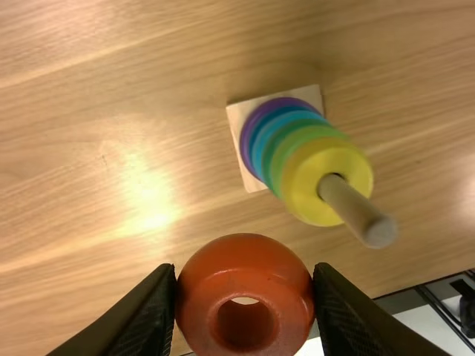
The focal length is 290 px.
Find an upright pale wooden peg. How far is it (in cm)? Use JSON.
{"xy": [357, 211], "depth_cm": 11.3}
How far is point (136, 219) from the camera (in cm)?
29.5
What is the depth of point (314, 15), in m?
0.25
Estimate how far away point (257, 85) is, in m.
0.27
